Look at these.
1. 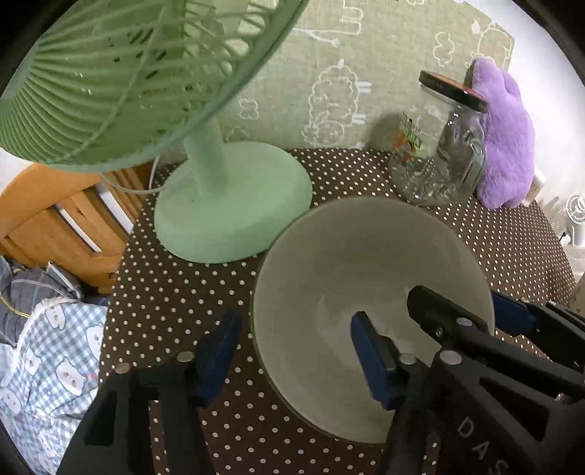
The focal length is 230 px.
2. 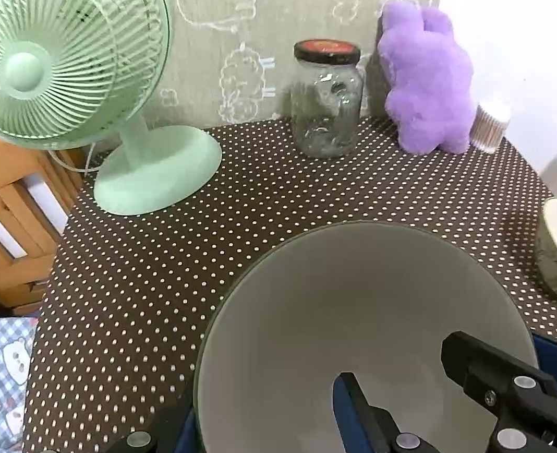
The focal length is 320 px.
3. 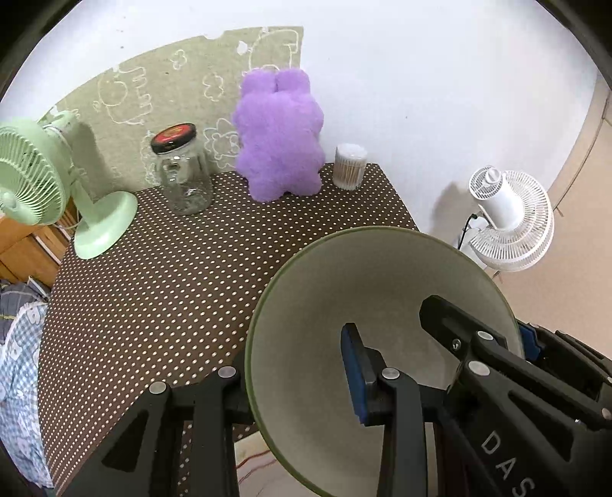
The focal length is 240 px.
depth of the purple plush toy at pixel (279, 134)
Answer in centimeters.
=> 29.6
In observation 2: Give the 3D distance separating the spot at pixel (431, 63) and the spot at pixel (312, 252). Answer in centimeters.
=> 35.9
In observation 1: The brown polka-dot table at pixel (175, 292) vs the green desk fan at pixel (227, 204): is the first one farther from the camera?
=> no
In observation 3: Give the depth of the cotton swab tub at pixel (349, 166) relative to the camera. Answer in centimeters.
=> 35.8
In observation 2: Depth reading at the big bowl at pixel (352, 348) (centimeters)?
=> 12.4
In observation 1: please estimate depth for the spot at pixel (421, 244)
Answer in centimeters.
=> 11.8
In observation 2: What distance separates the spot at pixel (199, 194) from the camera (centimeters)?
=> 35.6
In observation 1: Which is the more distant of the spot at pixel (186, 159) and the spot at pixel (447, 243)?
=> spot at pixel (186, 159)
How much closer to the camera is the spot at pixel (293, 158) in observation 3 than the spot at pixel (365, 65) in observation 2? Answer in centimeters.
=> 10.8
